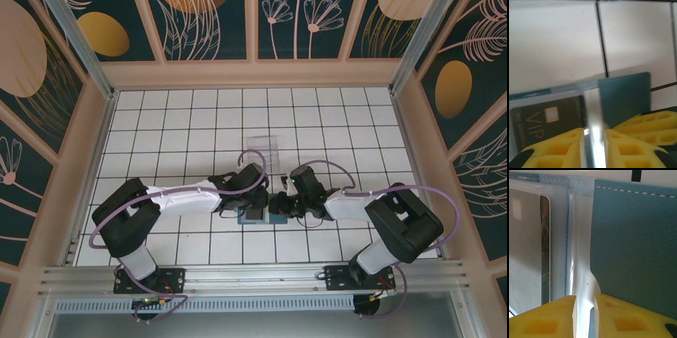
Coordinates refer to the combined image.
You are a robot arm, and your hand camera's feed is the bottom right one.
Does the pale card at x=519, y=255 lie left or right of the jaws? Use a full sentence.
The side of the gripper that the pale card at x=519, y=255 is on is the left.
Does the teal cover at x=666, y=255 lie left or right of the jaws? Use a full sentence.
The side of the gripper that the teal cover at x=666, y=255 is on is the right.
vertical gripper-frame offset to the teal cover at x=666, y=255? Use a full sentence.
In gripper coordinates, the vertical delta from the gripper's pointing axis to the teal cover at x=666, y=255 is 38 mm up.
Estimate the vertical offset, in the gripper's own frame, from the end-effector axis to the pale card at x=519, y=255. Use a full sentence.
According to the wrist camera, the pale card at x=519, y=255 sits relative to the claw's center line at 11 mm up.
